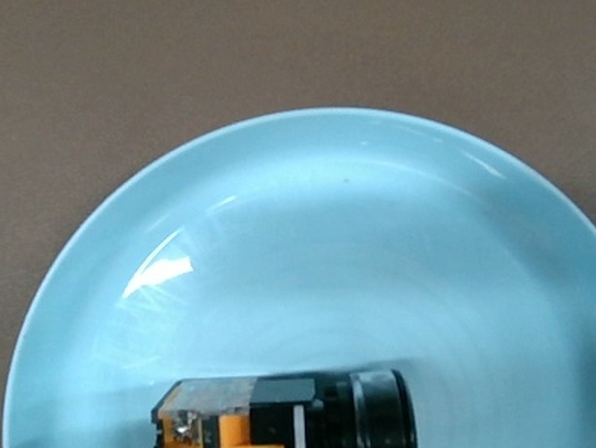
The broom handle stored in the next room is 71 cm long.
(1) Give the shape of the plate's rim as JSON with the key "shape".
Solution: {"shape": "round"}
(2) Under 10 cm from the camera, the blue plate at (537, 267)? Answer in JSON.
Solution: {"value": false}
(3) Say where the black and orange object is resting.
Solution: On the light blue plate
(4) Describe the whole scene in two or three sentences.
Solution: A shiny light blue plate lies on a plain brown surface, with part of it cut off by the frame. On it, at the bottom of the view, is a black and orange object with a dark cylindrical end on the right. Bright reflections show on the plate's glossy surface.
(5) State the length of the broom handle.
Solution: 71 cm
